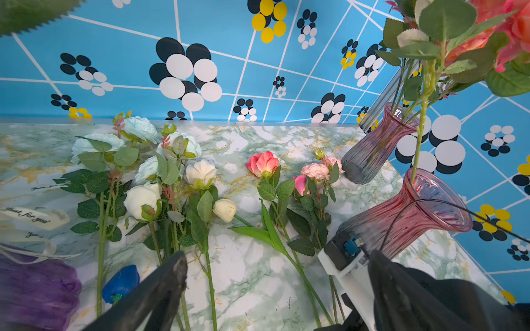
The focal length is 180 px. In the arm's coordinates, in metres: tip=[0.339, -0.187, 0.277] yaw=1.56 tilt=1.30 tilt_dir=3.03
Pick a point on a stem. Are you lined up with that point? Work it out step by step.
Stem: pixel (151, 225)
Going straight down, the gripper lands at: (214, 328)
Offset right in the picture ~ -0.131 m
Offset up in the picture ~ 0.116 m
Picture right, in the arm's axes = (cos(yaw), sin(yaw)) = (cos(1.56), sin(1.56)) = (0.011, 1.000)
Picture up, in the arm's axes = (-sin(yaw), cos(yaw)) = (-1.000, 0.011)
Move = offset right * picture right + offset up * picture up = -0.131 * (0.011, 1.000) + 0.116 * (-1.000, 0.011) = (-0.117, -0.130) m
New position = tip + move = (0.339, -0.187) + (-0.117, -0.130) = (0.222, -0.317) m
Distance to move = sqrt((-0.117)**2 + (-0.130)**2) = 0.175 m
Lined up (within 0.02 m)? 0.175 >= 0.02, so no
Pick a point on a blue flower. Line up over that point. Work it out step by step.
Blue flower: pixel (124, 282)
Going straight down, the gripper lands at: (214, 328)
Offset right in the picture ~ -0.130 m
Offset up in the picture ~ 0.039 m
Picture right, in the arm's axes = (cos(yaw), sin(yaw)) = (cos(1.56), sin(1.56)) = (0.011, 1.000)
Picture up, in the arm's axes = (-sin(yaw), cos(yaw)) = (-1.000, 0.011)
Move = offset right * picture right + offset up * picture up = -0.130 * (0.011, 1.000) + 0.039 * (-1.000, 0.011) = (-0.040, -0.130) m
New position = tip + move = (0.339, -0.187) + (-0.040, -0.130) = (0.299, -0.317) m
Distance to move = sqrt((-0.040)**2 + (-0.130)**2) = 0.136 m
Lined up before the move (within 0.02 m)? 0.136 >= 0.02, so no
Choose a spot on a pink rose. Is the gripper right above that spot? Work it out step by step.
Pink rose: pixel (328, 160)
Going straight down, the gripper lands at: (214, 328)
Offset right in the picture ~ 0.228 m
Offset up in the picture ~ 0.329 m
Picture right, in the arm's axes = (cos(yaw), sin(yaw)) = (cos(1.56), sin(1.56)) = (0.011, 1.000)
Picture up, in the arm's axes = (-sin(yaw), cos(yaw)) = (-1.000, 0.011)
Move = offset right * picture right + offset up * picture up = 0.228 * (0.011, 1.000) + 0.329 * (-1.000, 0.011) = (-0.326, 0.232) m
New position = tip + move = (0.339, -0.187) + (-0.326, 0.232) = (0.013, 0.045) m
Distance to move = sqrt((-0.326)**2 + 0.232**2) = 0.400 m
Lined up (within 0.02 m)? 0.400 >= 0.02, so no
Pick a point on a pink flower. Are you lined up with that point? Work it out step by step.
Pink flower: pixel (262, 164)
Going straight down, the gripper lands at: (214, 328)
Offset right in the picture ~ 0.044 m
Offset up in the picture ~ 0.268 m
Picture right, in the arm's axes = (cos(yaw), sin(yaw)) = (cos(1.56), sin(1.56)) = (0.011, 1.000)
Picture up, in the arm's axes = (-sin(yaw), cos(yaw)) = (-1.000, 0.011)
Move = offset right * picture right + offset up * picture up = 0.044 * (0.011, 1.000) + 0.268 * (-1.000, 0.011) = (-0.268, 0.047) m
New position = tip + move = (0.339, -0.187) + (-0.268, 0.047) = (0.071, -0.140) m
Distance to move = sqrt((-0.268)**2 + 0.047**2) = 0.272 m
Lined up (within 0.02 m)? 0.272 >= 0.02, so no
